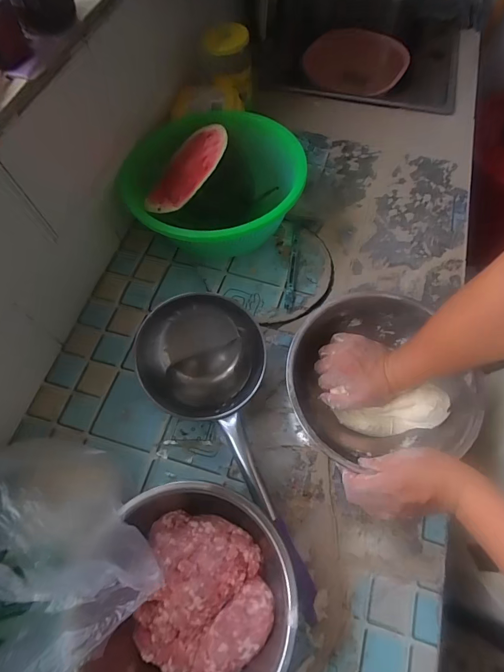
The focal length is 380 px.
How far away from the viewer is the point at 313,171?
71.5 centimetres

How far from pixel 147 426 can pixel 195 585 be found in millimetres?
207

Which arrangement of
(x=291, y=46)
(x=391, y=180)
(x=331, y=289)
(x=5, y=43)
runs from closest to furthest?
(x=5, y=43), (x=331, y=289), (x=391, y=180), (x=291, y=46)

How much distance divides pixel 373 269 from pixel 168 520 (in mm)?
475

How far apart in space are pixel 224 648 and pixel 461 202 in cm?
74.6

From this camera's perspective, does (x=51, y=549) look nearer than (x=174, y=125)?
Yes

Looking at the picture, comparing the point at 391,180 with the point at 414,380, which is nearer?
the point at 414,380

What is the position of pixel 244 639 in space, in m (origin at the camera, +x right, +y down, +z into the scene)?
(-0.005, 0.302, 0.388)

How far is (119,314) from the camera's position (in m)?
0.609

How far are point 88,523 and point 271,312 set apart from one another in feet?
1.179

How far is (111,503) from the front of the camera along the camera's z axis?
16.57 inches

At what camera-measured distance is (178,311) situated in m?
0.521

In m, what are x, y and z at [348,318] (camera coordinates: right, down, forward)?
(0.143, -0.028, 0.541)

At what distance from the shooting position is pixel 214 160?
53.9 cm

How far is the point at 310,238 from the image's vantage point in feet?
2.115

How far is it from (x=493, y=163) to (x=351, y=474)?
113.4 centimetres

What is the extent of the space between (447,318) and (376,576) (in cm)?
31.4

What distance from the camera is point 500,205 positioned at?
116.1cm

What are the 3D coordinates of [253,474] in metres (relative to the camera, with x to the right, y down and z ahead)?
(0.005, 0.163, 0.453)

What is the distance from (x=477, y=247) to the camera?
4.254 feet

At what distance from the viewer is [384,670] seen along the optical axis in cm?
41.1

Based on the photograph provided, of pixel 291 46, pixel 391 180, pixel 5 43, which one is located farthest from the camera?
pixel 291 46

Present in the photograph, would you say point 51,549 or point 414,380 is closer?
point 51,549
